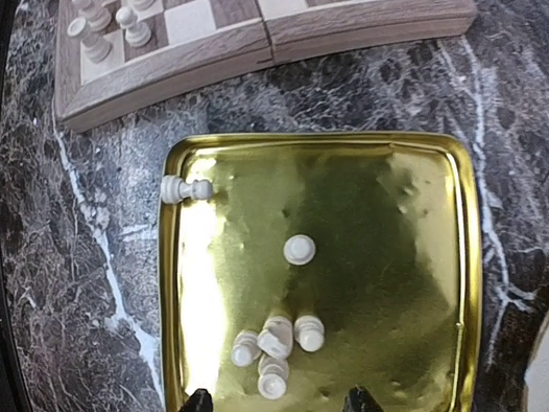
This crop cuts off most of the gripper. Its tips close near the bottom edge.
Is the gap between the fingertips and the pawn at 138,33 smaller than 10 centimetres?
No
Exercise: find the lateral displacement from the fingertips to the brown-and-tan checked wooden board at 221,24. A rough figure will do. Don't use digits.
Left: three centimetres
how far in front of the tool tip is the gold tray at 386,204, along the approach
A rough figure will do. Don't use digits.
Twelve centimetres
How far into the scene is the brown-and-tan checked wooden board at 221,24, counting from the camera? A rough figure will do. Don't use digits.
Nineteen centimetres
